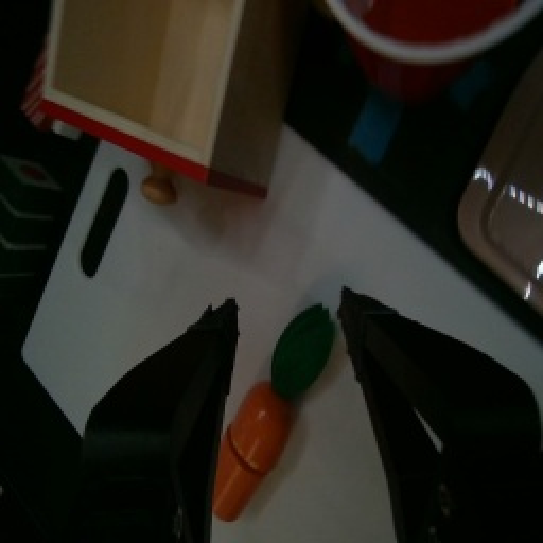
Seen from the camera, the white cutting board at pixel 170,293 lies at a depth of 251 mm.
The distance from the camera to the drawer at pixel 170,75 comes out to 233 mm.
The segment joining the drawer at pixel 170,75 and the carrot at pixel 259,431 has a length of 191 mm.
The carrot at pixel 259,431 is at a depth of 208 mm.
The estimated depth of pixel 336,238 from the camera is 207 mm.
Comparing pixel 274,527 and pixel 20,278, the more distant object is pixel 20,278.
The range from the camera to pixel 266,259 is 223 mm.
Of pixel 164,198 and pixel 372,160, the one sitting further away is pixel 164,198.
